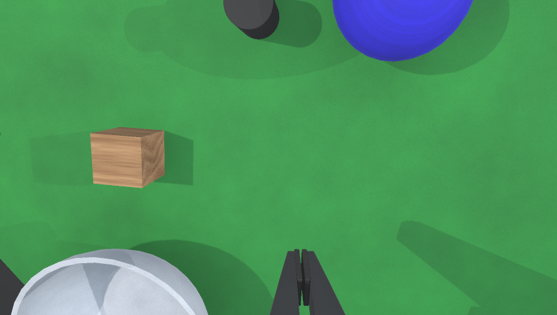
am i right that the spot at pixel [515, 277] is further from camera than the cap @ [253, 16]
Answer: yep
am i right that the spot at pixel [74, 230] is further from camera than the cube @ [127, 156]
Answer: yep
am i right that the spot at pixel [548, 183] is further from camera than the spot at pixel [9, 292]
Answer: nope
How far is the spot at pixel [548, 183] to the cube @ [127, 156] in millimeters? Leave out the unit.
Answer: 227
